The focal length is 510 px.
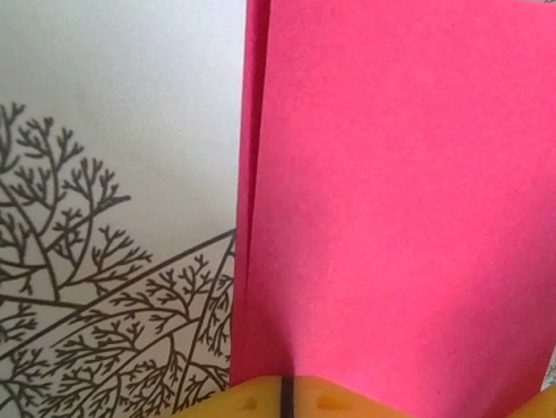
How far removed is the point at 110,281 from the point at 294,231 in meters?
0.029

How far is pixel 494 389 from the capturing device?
5.36 inches

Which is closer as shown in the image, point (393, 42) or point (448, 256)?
point (393, 42)

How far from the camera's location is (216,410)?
0.076 m

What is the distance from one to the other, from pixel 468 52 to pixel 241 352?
6.4cm

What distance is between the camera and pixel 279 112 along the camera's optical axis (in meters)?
0.073

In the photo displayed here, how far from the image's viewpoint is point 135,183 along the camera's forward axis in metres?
0.065

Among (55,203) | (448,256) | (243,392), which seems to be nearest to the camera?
(55,203)

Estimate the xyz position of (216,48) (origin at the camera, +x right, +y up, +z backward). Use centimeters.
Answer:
(-0.8, 2.0, -6.5)

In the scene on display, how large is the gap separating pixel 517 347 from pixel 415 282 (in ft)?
0.176

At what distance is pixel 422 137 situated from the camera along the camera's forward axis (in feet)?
0.295

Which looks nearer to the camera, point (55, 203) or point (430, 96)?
point (55, 203)

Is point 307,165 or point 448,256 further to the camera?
point 448,256

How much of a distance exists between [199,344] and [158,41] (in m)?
0.045

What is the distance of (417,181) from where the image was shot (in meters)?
0.093

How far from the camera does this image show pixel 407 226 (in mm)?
96

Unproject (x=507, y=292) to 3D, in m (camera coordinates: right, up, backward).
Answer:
(0.055, -0.020, -0.123)

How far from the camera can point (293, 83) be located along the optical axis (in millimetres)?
73

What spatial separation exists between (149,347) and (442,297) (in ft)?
0.209

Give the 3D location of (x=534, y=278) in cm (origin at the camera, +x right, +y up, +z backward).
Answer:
(6.4, -1.8, -12.9)

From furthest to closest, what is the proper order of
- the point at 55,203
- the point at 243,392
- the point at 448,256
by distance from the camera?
the point at 448,256 → the point at 243,392 → the point at 55,203

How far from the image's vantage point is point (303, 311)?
89 mm

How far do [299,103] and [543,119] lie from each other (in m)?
0.062
